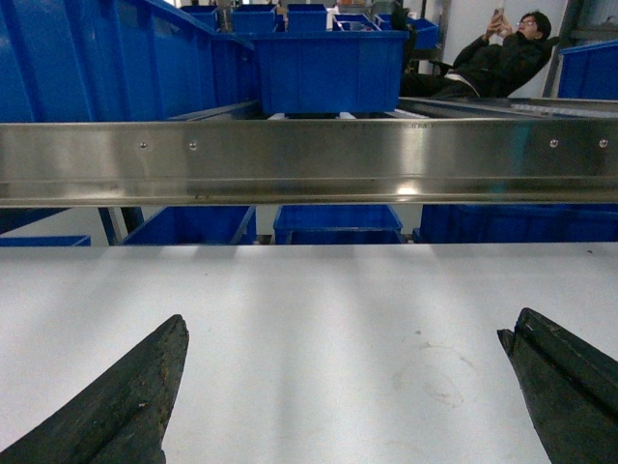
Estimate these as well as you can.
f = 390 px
The side-to-side move that centers the gripper on the steel rail at x=309, y=159 is 17 mm left.
The fingertips would draw level with the steel rail at x=309, y=159 after a forward move of 360 mm.
